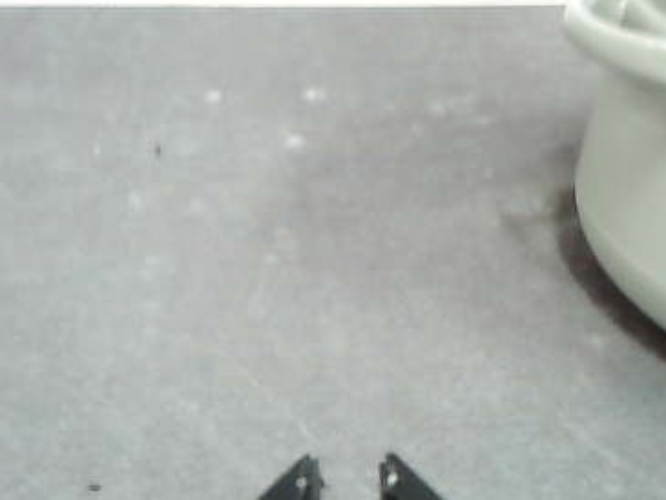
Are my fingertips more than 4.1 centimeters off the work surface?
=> Yep
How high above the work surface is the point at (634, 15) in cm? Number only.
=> 11.7
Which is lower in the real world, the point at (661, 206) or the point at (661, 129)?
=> point at (661, 206)
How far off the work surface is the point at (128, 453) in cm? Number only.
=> 0.0
